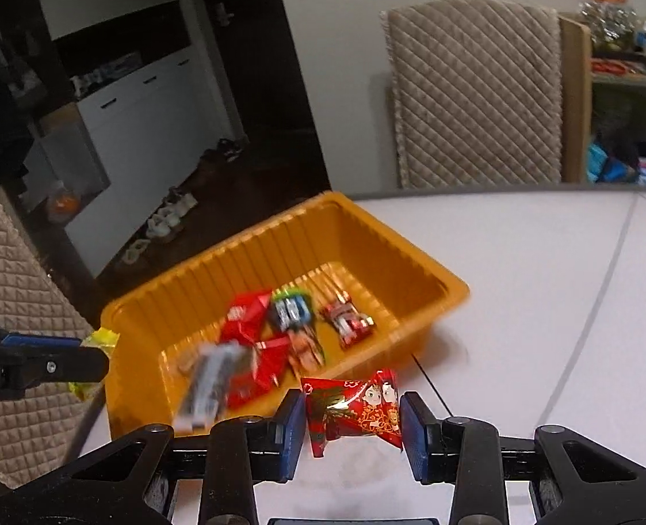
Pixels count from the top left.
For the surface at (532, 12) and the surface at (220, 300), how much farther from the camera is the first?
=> 378 mm
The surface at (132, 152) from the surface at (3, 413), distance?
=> 1861 mm
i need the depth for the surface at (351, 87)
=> 1285 mm
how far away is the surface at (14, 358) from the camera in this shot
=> 141 mm
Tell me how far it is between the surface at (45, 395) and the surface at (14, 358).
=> 844 mm
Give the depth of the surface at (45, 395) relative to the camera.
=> 779 mm
